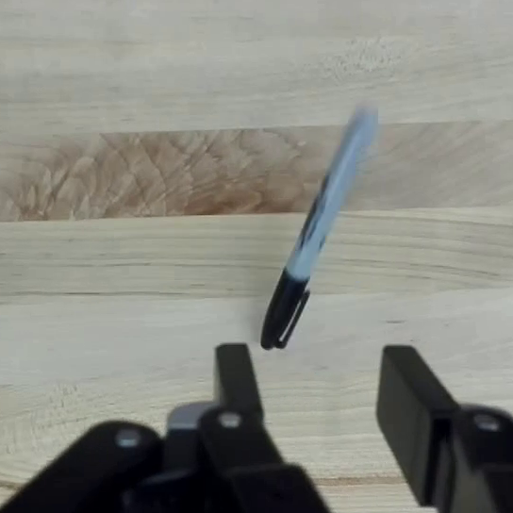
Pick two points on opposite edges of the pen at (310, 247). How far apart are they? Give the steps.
Actual span ~ 13.0 cm
Edge pixels: (269, 349), (367, 108)
Span in the image = sqrt((367 - 269)**2 + (349 - 108)**2) = 260 px
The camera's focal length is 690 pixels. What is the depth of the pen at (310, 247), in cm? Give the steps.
Depth = focal length * actual span / span in the image = 690 * 13.0 / 260 = 34.5 cm
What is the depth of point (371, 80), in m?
0.343
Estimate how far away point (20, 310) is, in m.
0.357
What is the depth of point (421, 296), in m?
0.358
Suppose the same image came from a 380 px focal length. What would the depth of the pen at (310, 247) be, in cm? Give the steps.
Depth = focal length * actual span / span in the image = 380 * 13.0 / 260 = 19.0 cm
